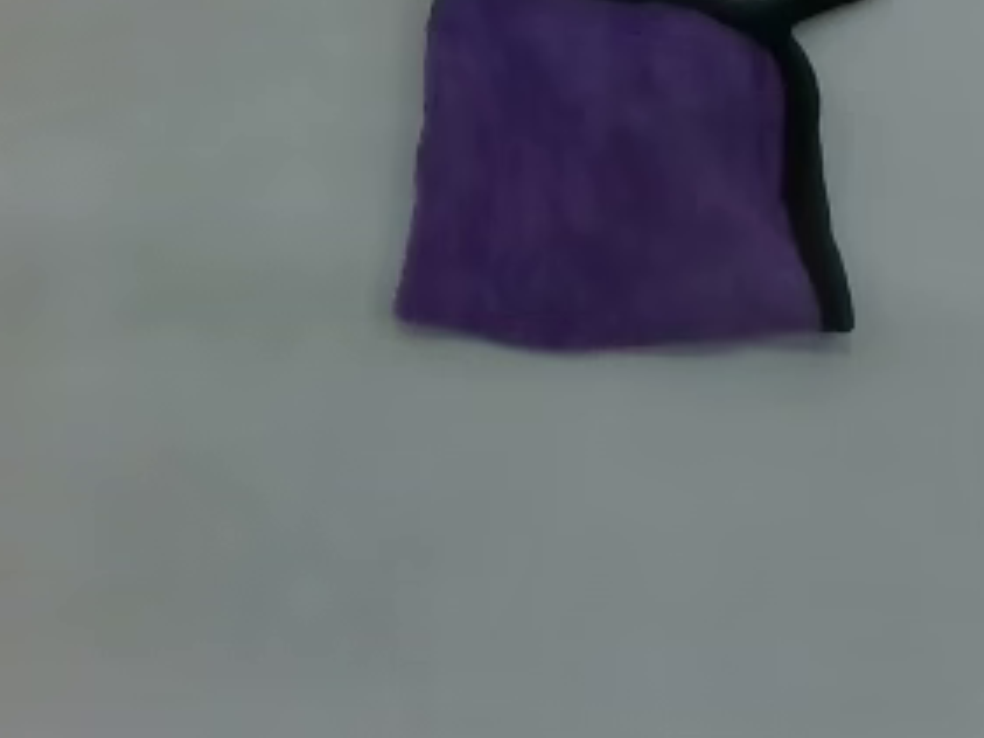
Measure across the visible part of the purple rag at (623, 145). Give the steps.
Real size ≈ 10.6 cm
Edges: (423, 144), (818, 147)
Apparent size = sqrt((818 - 423)^2 + (147 - 144)^2) = 395 px
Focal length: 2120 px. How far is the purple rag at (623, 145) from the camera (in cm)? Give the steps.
Distance = focal length * real size / apparent size = 2120 * 10.6 / 395 = 56.9 cm
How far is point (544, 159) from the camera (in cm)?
56.2
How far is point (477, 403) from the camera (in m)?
0.537
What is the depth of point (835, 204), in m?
0.569
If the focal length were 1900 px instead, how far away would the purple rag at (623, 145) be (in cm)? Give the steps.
Distance = focal length * real size / apparent size = 1900 * 10.6 / 395 = 51.0 cm
